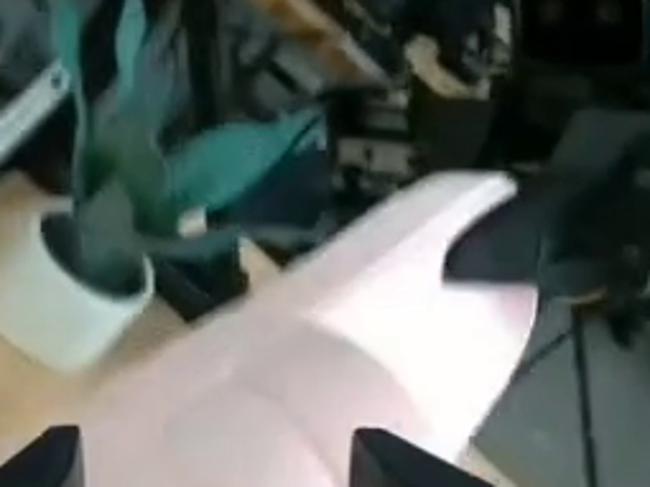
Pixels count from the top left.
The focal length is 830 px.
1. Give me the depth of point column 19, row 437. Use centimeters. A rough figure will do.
Around 49 cm.
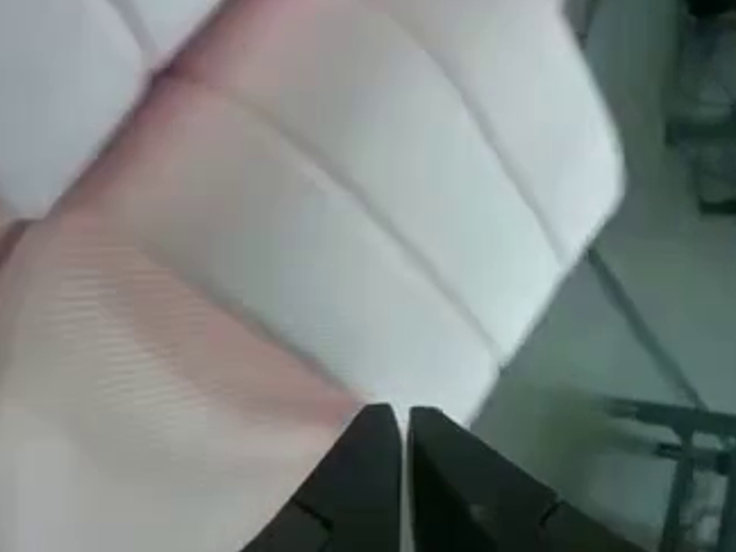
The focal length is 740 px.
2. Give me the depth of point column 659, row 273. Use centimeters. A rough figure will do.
Around 298 cm.
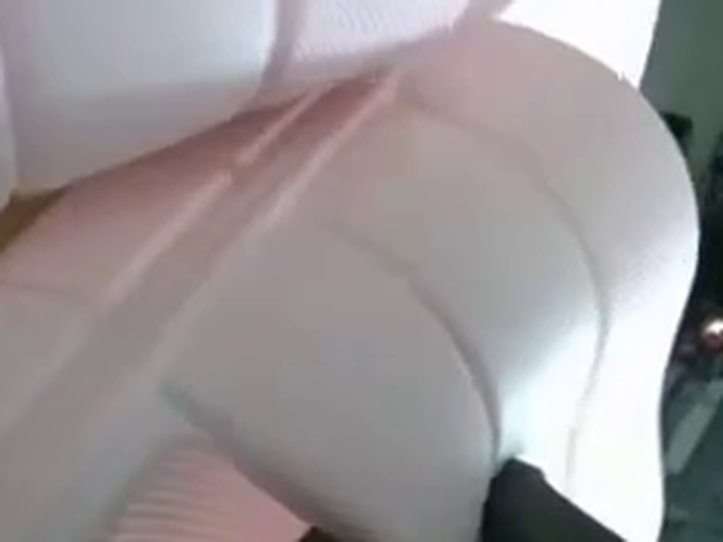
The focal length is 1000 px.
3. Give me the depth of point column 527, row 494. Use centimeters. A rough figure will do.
Around 10 cm.
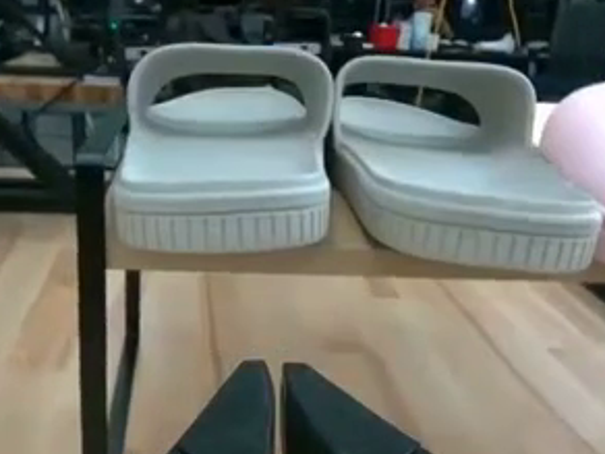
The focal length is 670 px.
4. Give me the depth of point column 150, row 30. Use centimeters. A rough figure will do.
Around 57 cm.
